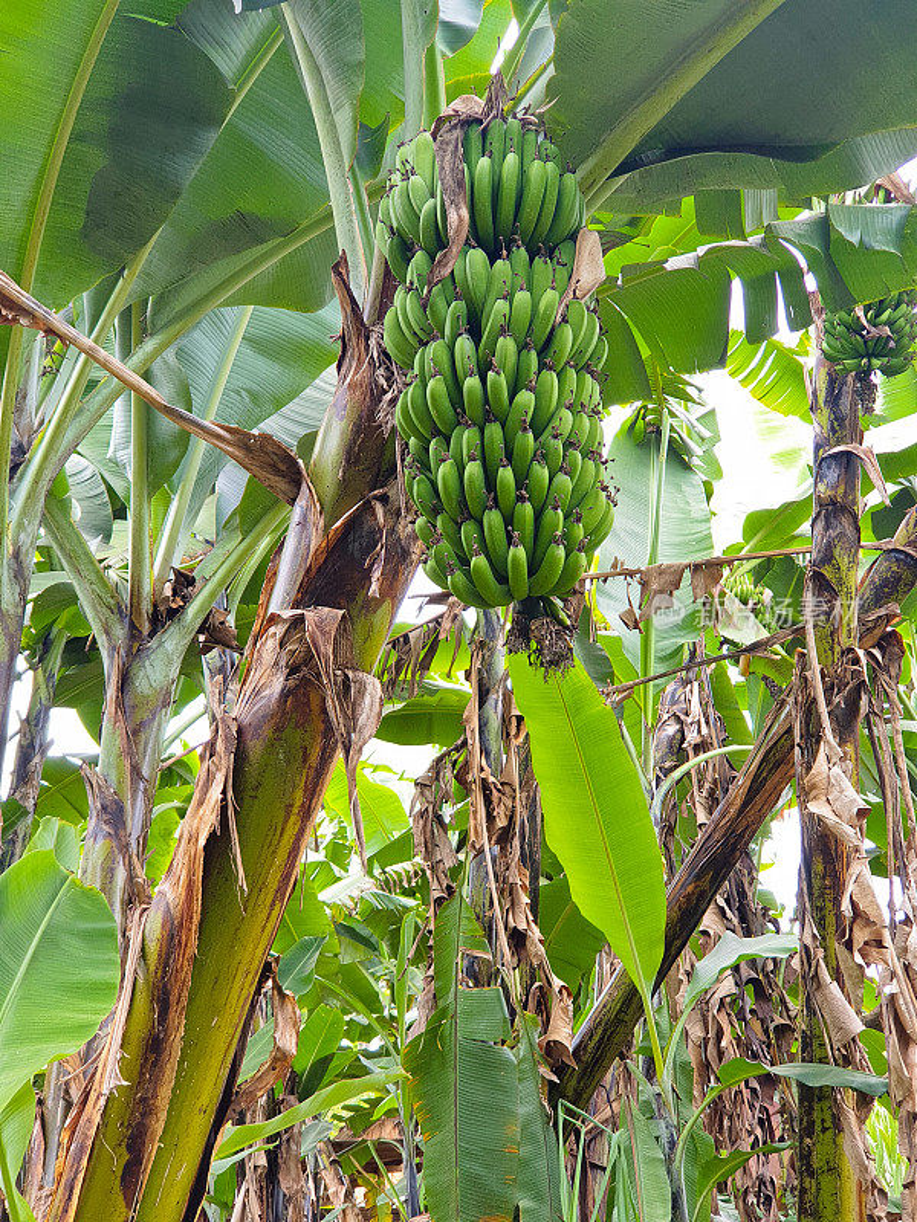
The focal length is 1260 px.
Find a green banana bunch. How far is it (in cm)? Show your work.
Position in the image: (499, 375)
Opposite edges: (476, 127), (526, 613)
Apparent size = √((526 - 476)² + (613 - 127)²) = 489 px
Real size ≈ 79.5 cm
Distance from the camera = focal length · real size / apparent size = 1260 · 79.5 / 489 = 204.8 cm
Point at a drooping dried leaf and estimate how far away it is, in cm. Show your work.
Position in the image: (450, 196)
Opposite edges: (427, 298), (459, 98)
Apparent size = √((459 - 427)² + (298 - 98)²) = 203 px
Real size ≈ 32.9 cm
Distance from the camera = focal length · real size / apparent size = 1260 · 32.9 / 203 = 204.2 cm
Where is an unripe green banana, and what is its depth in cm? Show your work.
Position in the image: (483, 202)
Opposite edges: (483, 156), (488, 252)
Apparent size = √((488 - 483)² + (252 - 156)²) = 96 px
Real size ≈ 15.9 cm
Distance from the camera = focal length · real size / apparent size = 1260 · 15.9 / 96 = 208.7 cm
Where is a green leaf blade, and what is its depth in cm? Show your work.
Position in the image: (595, 813)
Opposite edges: (521, 657), (650, 981)
Apparent size = √((650 - 521)² + (981 - 657)²) = 349 px
Real size ≈ 75.0 cm
Distance from the camera = focal length · real size / apparent size = 1260 · 75.0 / 349 = 270.8 cm
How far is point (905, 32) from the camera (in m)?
2.397
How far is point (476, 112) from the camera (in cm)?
211.4
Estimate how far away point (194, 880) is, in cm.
205.3
